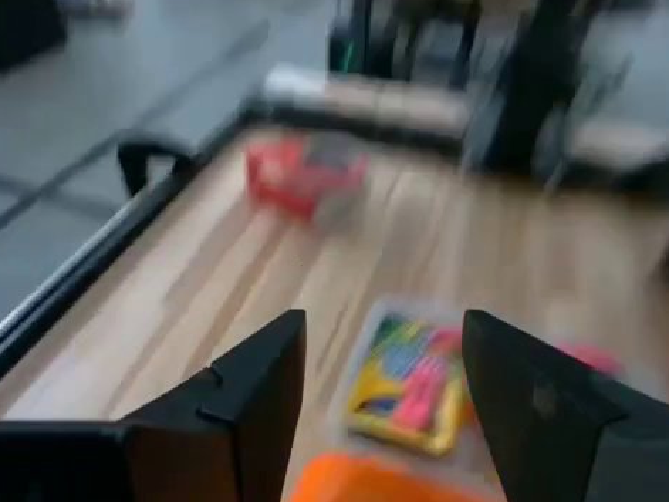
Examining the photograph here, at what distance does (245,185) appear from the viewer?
1.825ft

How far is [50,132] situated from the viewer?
7.920ft

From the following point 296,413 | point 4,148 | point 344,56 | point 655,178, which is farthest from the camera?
point 4,148

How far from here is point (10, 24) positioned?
281.1 cm

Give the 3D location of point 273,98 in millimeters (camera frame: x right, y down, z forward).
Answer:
(-91, -228, 693)

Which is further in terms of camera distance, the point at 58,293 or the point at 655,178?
the point at 655,178

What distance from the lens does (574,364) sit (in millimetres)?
74

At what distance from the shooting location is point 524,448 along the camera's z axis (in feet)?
0.25

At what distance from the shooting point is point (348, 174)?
485 mm

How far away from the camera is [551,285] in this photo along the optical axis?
44.6cm

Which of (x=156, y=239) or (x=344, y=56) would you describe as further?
(x=344, y=56)

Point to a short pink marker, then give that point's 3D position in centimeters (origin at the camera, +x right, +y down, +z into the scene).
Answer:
(426,384), at (7.4, 10.6, 36.2)

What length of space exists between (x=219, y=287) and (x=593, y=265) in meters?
0.38

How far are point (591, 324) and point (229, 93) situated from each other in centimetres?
266.3

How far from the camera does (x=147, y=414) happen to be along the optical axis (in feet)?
0.20

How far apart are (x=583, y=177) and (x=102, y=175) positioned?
2.11 m

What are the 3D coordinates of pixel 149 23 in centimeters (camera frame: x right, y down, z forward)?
(-141.8, -175.0, 357.3)

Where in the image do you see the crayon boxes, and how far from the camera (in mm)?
(394, 364), 376 mm

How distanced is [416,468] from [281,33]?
3.64 meters
